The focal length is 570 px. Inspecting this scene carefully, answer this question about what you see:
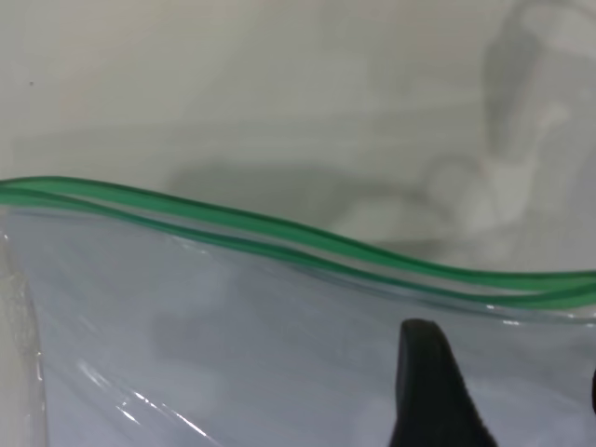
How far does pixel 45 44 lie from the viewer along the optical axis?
296mm

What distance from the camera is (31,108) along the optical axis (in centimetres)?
29.4

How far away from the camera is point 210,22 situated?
0.31 meters

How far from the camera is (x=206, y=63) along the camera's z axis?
0.31 metres

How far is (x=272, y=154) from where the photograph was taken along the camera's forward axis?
301mm

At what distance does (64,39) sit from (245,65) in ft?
0.30

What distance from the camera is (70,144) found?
0.30m

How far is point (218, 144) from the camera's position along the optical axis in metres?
0.30

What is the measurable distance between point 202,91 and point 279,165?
57mm

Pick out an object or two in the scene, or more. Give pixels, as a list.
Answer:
- green zipper (307, 245)

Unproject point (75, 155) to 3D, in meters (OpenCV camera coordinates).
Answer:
(-0.118, -0.039, 0.296)

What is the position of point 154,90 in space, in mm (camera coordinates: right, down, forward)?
(-79, -74, 302)

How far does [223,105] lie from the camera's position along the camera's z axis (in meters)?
0.30

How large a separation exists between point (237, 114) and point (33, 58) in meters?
0.11

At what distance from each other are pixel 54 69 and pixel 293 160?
0.431 ft
